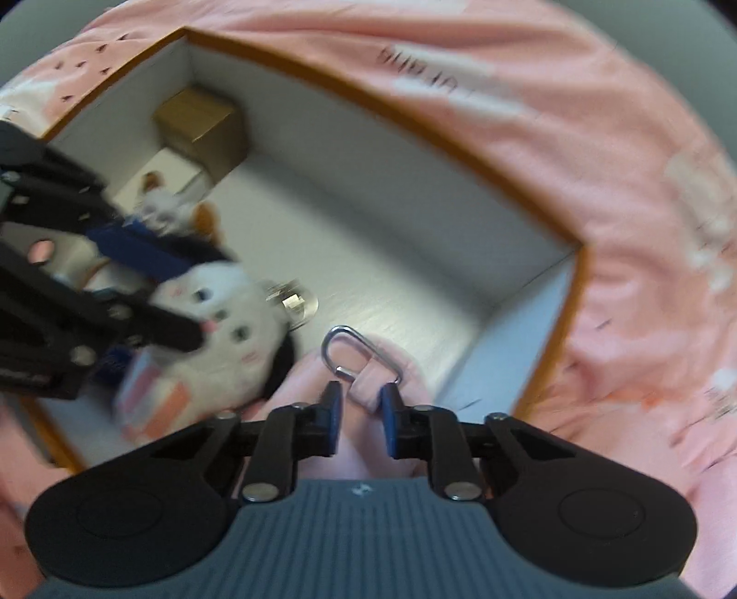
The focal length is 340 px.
I want to know how far the surface at (451,295) is from the surface at (359,244). Measure in cm. Round it. Spell it out.
seven centimetres
The surface at (461,155) — depth? Measure in cm. Round it. Spell it out.
fifteen centimetres
How much more remote from the camera is the surface at (240,34) than the surface at (131,437)? Measure in cm. Round it. Spell it out.
thirteen centimetres
Please estimate how far the surface at (240,34) lies from the surface at (242,353). Measure in cm. Round it. Spell it out.
thirty-four centimetres
